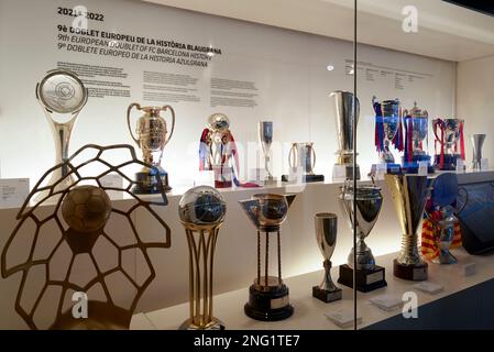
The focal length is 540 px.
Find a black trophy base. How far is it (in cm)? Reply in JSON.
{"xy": [363, 278], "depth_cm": 228.0}
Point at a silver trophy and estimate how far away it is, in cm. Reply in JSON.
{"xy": [61, 114], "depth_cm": 219.6}
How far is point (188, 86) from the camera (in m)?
2.717
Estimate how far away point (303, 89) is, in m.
3.069
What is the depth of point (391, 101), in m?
2.817
